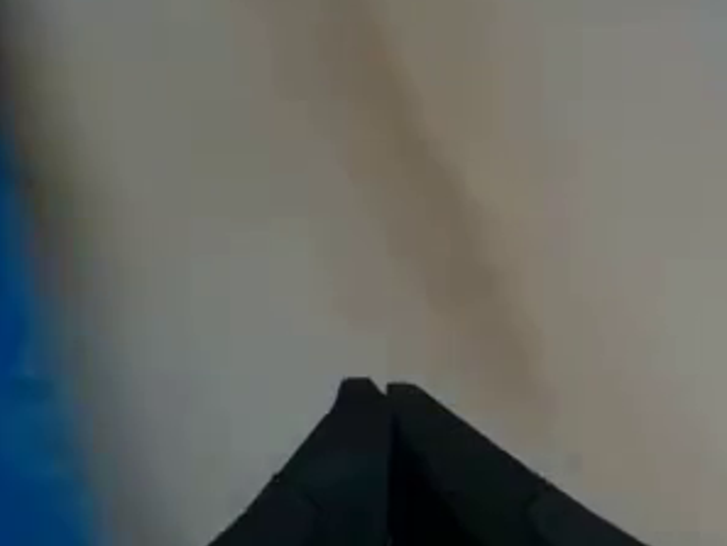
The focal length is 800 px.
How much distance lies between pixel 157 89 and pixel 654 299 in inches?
6.10

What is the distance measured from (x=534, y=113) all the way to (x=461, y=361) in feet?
0.270

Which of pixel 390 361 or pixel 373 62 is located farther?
pixel 373 62

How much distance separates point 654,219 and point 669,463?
0.224ft

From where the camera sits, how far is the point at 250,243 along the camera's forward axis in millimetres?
219

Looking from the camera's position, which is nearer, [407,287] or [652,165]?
[407,287]

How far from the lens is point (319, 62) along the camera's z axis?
9.72 inches

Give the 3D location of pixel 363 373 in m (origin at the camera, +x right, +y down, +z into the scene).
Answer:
(0.000, 0.025, 0.203)

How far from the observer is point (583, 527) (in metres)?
0.067

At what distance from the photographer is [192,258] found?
0.707 feet

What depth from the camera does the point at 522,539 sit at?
0.064 metres

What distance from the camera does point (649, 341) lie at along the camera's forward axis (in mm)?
210

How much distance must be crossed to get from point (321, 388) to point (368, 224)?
49 millimetres

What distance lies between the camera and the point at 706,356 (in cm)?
20.9

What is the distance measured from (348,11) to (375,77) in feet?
0.092

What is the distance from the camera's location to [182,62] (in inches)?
9.66

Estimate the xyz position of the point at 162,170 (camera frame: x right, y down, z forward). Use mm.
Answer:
(-58, -30, 228)

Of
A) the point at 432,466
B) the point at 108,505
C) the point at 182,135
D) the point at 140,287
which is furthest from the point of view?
the point at 182,135

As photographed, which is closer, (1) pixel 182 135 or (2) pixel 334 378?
(2) pixel 334 378

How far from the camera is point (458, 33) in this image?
0.254 m

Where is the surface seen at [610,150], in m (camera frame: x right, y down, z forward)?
(0.071, -0.035, 0.236)

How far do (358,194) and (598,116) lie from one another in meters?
0.076

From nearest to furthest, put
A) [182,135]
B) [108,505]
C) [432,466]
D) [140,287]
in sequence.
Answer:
1. [432,466]
2. [108,505]
3. [140,287]
4. [182,135]
